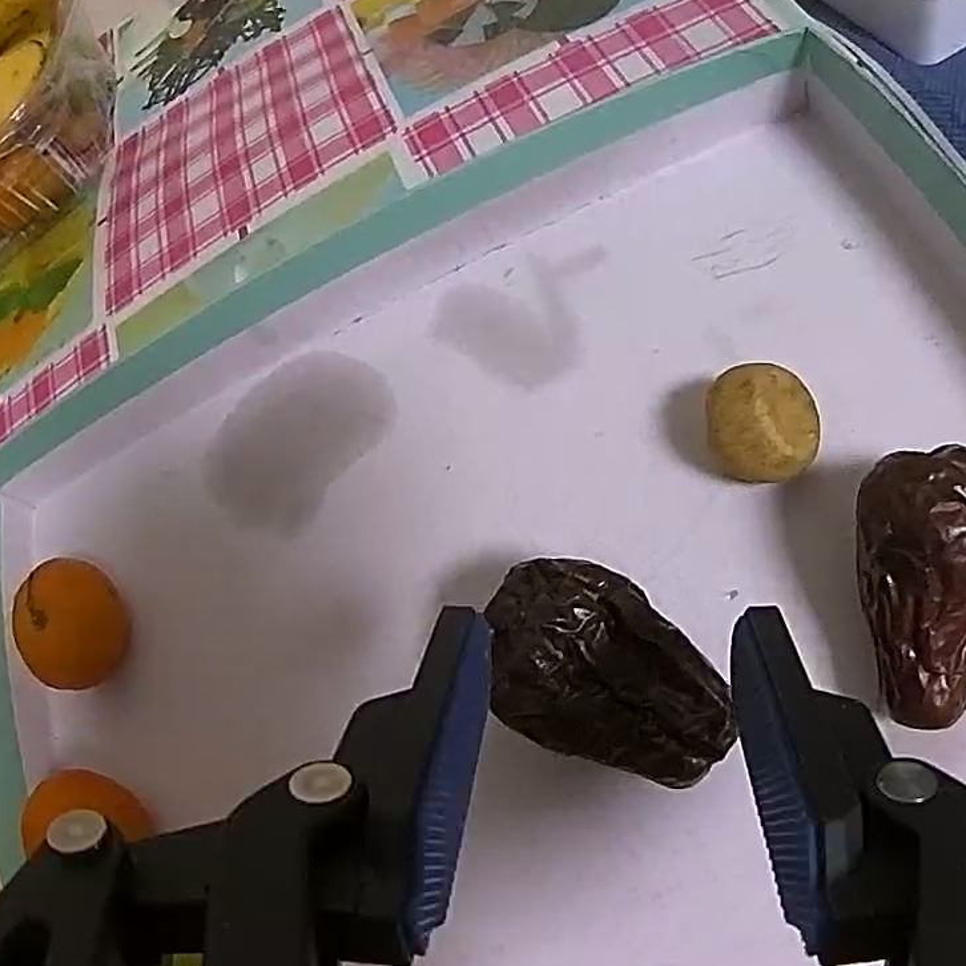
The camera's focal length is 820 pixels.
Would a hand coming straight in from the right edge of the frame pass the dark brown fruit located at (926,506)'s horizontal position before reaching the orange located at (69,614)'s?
yes
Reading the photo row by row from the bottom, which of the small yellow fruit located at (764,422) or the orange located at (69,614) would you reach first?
the orange
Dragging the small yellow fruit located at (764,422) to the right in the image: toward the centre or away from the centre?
away from the centre
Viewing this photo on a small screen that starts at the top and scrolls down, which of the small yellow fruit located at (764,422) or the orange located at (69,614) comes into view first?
the small yellow fruit
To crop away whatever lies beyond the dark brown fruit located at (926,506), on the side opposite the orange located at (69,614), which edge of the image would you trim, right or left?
right
